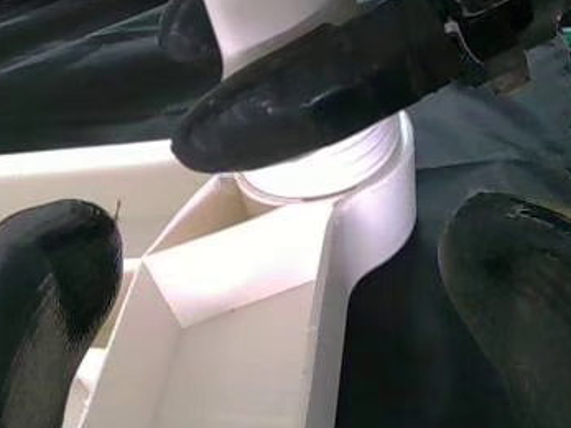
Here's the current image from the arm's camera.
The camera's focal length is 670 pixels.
As for the socket collar seen at <352, 168> and pixel <17, 353>, the farther away is the socket collar seen at <352, 168>.
Pixel <321, 244> lies at roughly eighteen centimetres from the camera.
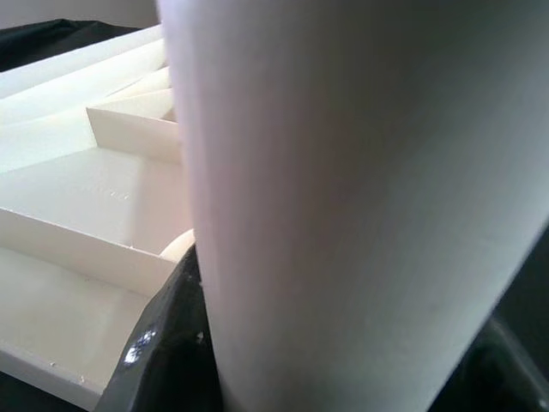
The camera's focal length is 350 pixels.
The held leg seen at <343, 207> lies at roughly five centimetres from the camera.
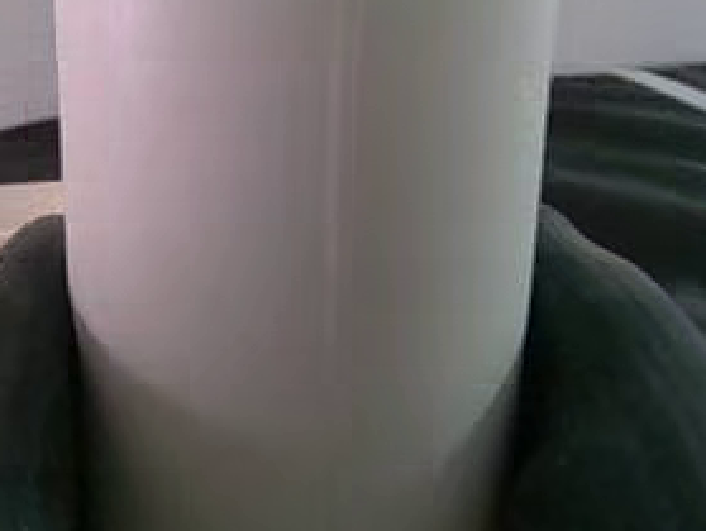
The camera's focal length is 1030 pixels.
Pixel <636, 352> lies at roughly seven centimetres from the camera.
